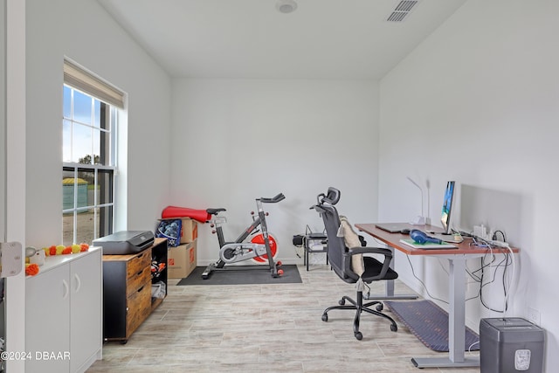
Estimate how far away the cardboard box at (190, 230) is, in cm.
389.1
